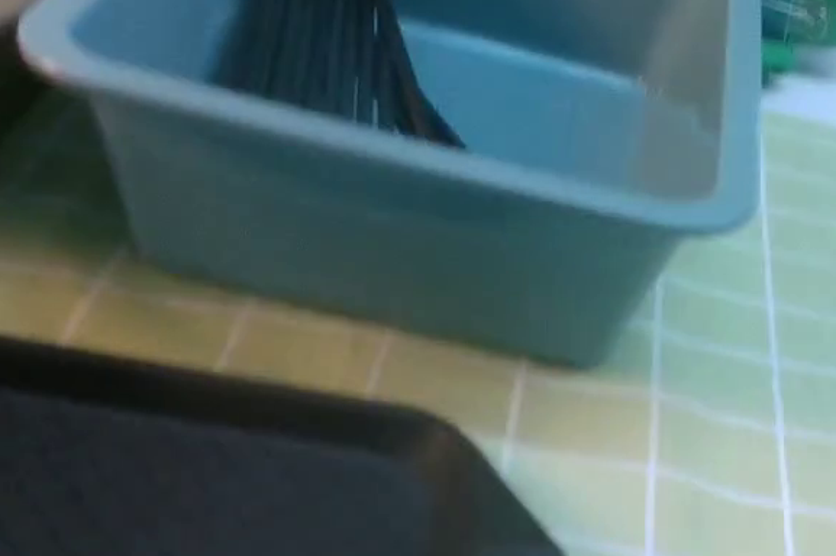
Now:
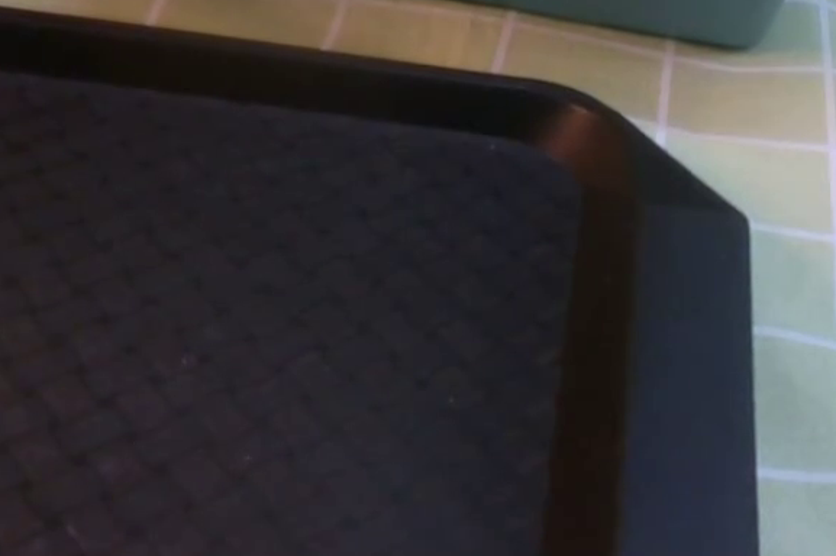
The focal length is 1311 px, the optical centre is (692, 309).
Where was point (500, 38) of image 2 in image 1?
[377, 355]
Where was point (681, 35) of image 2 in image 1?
[534, 354]
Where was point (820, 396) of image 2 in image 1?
out of view
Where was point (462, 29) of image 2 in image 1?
[344, 344]
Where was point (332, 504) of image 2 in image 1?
out of view
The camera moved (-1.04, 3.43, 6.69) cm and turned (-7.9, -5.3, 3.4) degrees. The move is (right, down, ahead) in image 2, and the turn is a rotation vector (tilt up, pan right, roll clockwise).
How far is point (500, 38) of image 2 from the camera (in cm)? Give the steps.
Same point in image 1: (377, 355)
Lens distortion: small
Without the rotation = (377, 355) rotated by (7.9, 5.3, -3.4) degrees = (500, 189)
Disparity in y = 189 − 38 = 151 px
Pixels from centre = 189 − 309 = -120 px
Depth = (focal length × move down − pixels from centre × move ahead) / disparity = (1311 × 3.43 − (-120) × 6.69) / 151 = (4496.73 − (-802.8)) / 151 = 5299.53 / 151 = 35.1 cm
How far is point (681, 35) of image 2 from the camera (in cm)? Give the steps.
Same point in image 1: (534, 354)
Lens distortion: small
Without the rotation = (534, 354) rotated by (7.9, 5.3, -3.4) degrees = (653, 179)
Disparity in y = 179 − 35 = 144 px
Pixels from centre = 179 − 309 = -130 px
Depth = (focal length × move down − pixels from centre × move ahead) / disparity = (1311 × 3.43 − (-130) × 6.69) / 144 = (4496.73 − (-869.7)) / 144 = 5366.43 / 144 = 37.3 cm
